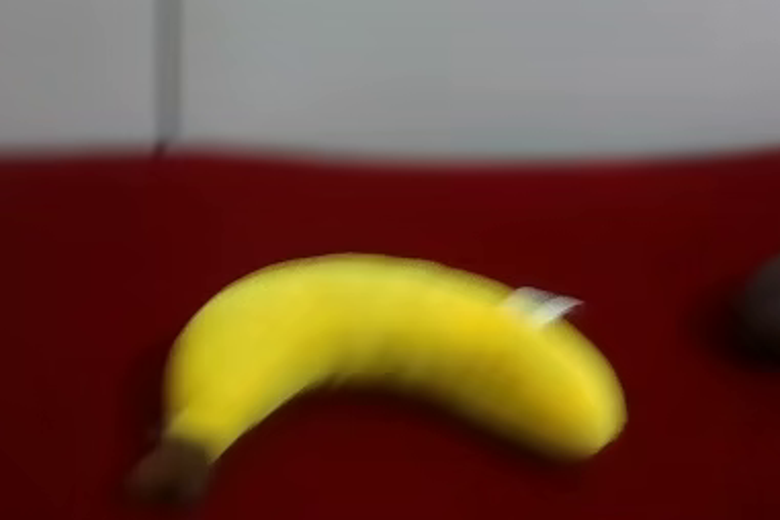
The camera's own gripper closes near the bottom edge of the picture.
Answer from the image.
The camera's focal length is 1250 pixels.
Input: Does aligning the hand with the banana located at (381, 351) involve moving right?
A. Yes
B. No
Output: A
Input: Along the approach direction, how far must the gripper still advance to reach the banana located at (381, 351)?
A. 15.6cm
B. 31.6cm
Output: B
